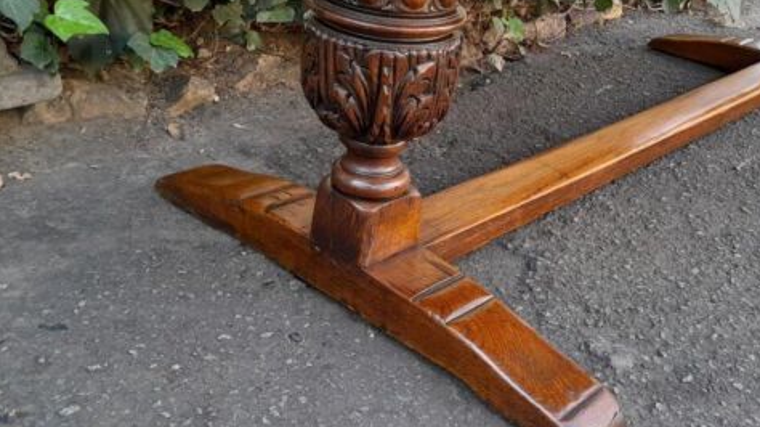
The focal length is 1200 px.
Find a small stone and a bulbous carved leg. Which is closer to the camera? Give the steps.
Small stone: pixel (103, 101), depth ≈ 196.5 cm
Bulbous carved leg: pixel (382, 55), depth ≈ 137.6 cm
Comparison: 137.6 < 196.5
Closer: bulbous carved leg
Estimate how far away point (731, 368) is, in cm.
155.7
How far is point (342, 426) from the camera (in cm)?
137.7
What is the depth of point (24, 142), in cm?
186.5
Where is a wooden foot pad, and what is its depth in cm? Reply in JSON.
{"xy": [414, 310], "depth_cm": 146.7}
